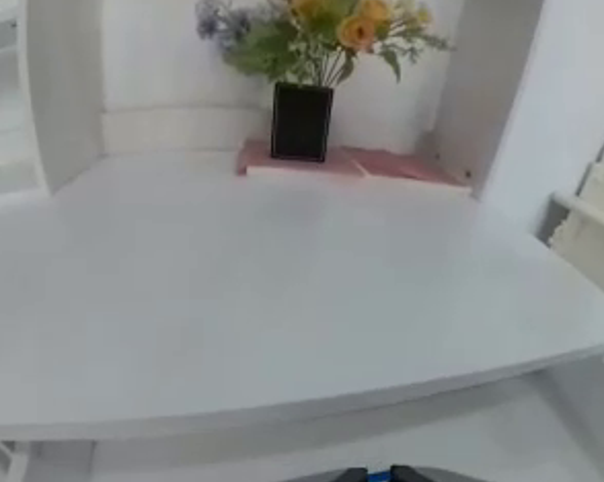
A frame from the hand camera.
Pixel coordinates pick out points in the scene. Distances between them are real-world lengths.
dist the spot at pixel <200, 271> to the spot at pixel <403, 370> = 18 centimeters.
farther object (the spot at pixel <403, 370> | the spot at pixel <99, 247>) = The spot at pixel <99, 247>.
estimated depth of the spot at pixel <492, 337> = 20 centimeters.
